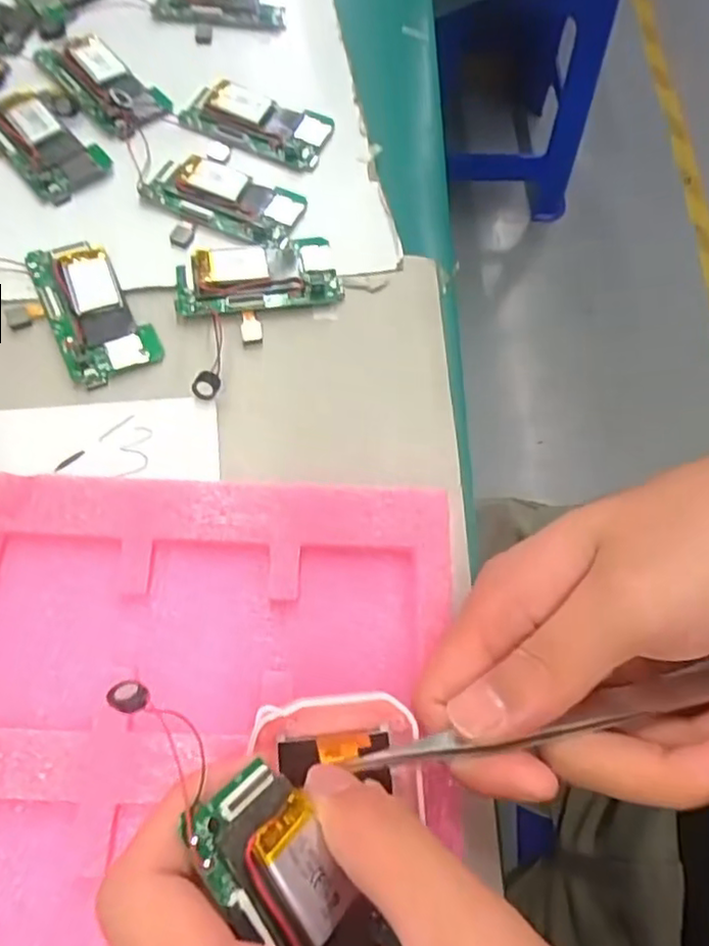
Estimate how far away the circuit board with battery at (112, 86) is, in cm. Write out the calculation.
Endpoints: (46, 47), (139, 128)
Real size ≈ 6.4 cm
Size in pixels = √((139 - 46)² + (128 - 47)²) = 123 px
Focal length ≈ 680 px
Depth = focal length × real size / size in pixels = 680 × 6.4 / 123 = 35.4 cm
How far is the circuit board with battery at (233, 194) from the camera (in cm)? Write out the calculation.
Endpoints: (157, 173), (294, 228)
Real size ≈ 7.0 cm
Size in pixels = √((294 - 157)² + (228 - 173)²) = 148 px
Depth = focal length × real size / size in pixels = 680 × 7.0 / 148 = 32.2 cm
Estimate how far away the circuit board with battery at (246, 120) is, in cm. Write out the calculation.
Endpoints: (192, 102), (323, 150)
Real size ≈ 7.1 cm
Size in pixels = √((323 - 192)² + (150 - 102)²) = 140 px
Depth = focal length × real size / size in pixels = 680 × 7.1 / 140 = 34.5 cm
